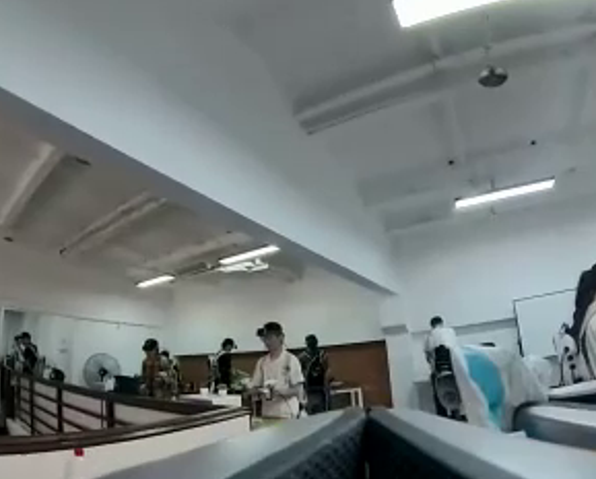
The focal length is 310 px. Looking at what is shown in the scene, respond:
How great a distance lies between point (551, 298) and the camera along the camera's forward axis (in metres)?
3.325

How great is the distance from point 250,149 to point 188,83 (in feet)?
1.924

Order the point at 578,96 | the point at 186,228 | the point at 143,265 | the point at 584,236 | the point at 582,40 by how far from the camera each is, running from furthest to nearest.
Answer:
the point at 143,265, the point at 186,228, the point at 584,236, the point at 578,96, the point at 582,40

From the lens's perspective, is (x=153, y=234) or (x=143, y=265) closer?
(x=153, y=234)

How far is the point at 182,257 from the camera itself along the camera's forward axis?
555.9 cm

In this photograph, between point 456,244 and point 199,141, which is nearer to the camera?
point 199,141

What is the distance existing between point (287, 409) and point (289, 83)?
280.2 cm

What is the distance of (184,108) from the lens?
1683mm

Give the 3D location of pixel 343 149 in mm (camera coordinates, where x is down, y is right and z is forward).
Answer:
(-980, 472, 3320)

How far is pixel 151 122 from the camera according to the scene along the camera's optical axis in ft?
4.836

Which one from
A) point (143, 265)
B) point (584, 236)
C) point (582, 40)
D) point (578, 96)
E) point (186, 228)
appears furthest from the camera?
point (143, 265)

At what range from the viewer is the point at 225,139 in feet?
6.344

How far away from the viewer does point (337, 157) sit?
345.3cm

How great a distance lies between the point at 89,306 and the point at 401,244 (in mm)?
5689

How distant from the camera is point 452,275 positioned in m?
4.177

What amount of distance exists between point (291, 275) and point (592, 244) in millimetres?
4857

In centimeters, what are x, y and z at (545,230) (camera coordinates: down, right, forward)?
(-18.6, 352.3, 363.6)

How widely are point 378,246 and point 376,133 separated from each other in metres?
1.615

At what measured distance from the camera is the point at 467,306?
396.3 centimetres

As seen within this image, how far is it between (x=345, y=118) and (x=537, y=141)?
2.321 metres

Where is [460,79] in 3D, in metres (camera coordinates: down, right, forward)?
(-1.368, 1.301, 2.236)

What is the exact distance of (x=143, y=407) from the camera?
6.679 ft

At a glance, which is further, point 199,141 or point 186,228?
point 186,228
